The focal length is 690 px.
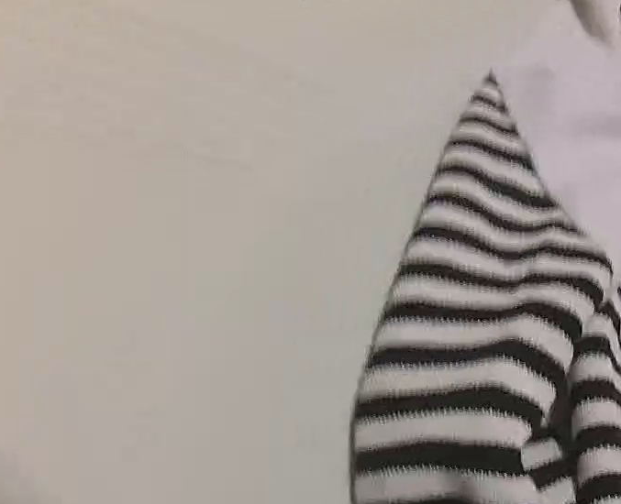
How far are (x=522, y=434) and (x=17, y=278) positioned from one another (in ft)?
0.539

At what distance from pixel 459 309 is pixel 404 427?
0.138 feet

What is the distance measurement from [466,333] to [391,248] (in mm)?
45

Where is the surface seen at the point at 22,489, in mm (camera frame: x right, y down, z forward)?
(-88, 64, 179)

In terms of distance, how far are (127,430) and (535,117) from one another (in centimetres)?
18.6

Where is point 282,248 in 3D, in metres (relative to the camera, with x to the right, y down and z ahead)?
(-0.009, -0.001, 0.227)

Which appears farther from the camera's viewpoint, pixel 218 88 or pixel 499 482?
pixel 218 88

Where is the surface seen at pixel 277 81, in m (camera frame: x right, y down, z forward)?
(-0.015, -0.068, 0.264)

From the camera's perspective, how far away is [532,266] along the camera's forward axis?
0.696 feet

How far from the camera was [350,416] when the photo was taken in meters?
0.203

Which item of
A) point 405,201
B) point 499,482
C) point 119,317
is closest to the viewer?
point 499,482

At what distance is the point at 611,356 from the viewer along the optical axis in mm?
197

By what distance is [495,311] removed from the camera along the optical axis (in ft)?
0.669

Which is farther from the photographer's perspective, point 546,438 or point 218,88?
point 218,88

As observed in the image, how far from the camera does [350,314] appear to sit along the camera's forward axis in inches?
8.61

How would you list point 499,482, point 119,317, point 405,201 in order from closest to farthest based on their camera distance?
1. point 499,482
2. point 119,317
3. point 405,201

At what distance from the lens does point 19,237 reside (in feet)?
0.704

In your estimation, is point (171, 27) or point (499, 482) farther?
point (171, 27)

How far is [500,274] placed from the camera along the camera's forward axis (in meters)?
0.213

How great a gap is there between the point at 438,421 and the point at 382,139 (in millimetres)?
116

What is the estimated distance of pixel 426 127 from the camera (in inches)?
10.44

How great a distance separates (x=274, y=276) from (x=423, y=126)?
91 mm

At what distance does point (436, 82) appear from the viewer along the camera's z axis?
11.03 inches
